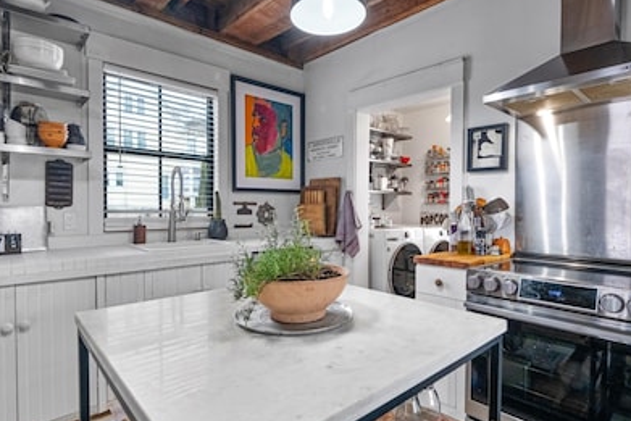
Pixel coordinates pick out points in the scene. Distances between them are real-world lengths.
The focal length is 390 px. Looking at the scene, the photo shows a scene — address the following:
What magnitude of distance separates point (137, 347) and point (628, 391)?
72.4 inches

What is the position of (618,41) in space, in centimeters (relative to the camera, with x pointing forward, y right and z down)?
(203, 159, -88)

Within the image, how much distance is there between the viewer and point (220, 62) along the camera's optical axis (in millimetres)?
3407

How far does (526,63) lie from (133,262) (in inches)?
106

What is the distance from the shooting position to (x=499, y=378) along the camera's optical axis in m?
1.09

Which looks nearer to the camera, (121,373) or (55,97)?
(121,373)

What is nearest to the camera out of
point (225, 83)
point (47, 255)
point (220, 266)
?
point (47, 255)

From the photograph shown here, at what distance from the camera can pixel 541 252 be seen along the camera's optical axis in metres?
2.33

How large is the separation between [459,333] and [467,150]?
6.55 ft

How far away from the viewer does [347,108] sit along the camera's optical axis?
3.57 meters

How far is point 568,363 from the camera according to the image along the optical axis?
1673 mm

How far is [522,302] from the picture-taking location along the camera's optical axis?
181 centimetres

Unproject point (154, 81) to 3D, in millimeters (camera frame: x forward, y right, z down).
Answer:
(3005, -1253, -997)

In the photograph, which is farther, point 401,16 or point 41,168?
point 401,16

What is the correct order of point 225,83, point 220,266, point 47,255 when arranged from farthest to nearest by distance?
point 225,83, point 220,266, point 47,255

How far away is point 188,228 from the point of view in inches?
126

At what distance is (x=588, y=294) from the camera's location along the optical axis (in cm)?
161

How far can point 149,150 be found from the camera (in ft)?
9.94

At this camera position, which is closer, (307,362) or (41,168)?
(307,362)

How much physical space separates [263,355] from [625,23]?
8.45ft

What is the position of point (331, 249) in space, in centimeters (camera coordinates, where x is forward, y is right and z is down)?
(345, 14, 35)

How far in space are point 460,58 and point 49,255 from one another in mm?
2938

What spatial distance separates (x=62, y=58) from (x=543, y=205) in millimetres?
3081
